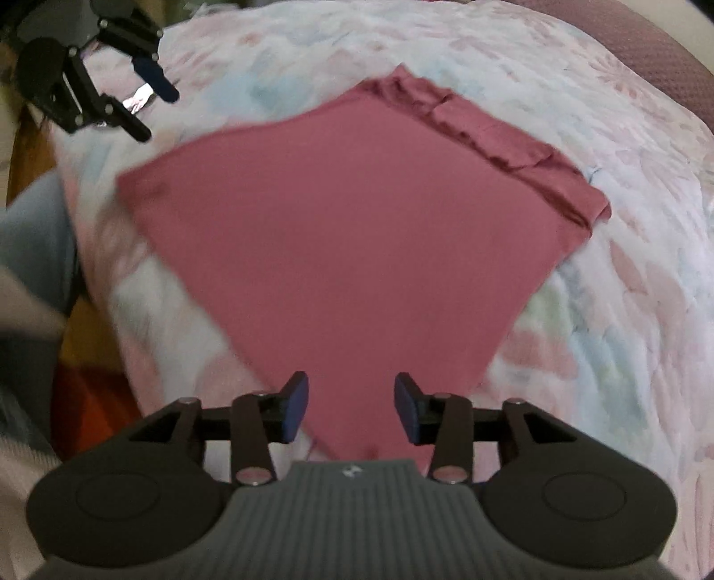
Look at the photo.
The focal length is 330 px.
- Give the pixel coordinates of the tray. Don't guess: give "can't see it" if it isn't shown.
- can't see it
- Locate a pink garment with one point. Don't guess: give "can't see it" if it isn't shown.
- 349,233
